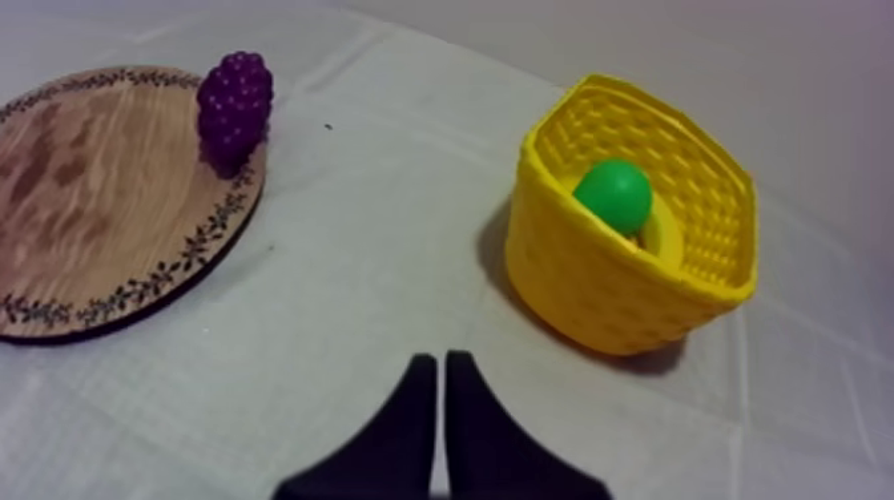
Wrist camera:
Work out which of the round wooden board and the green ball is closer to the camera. the round wooden board
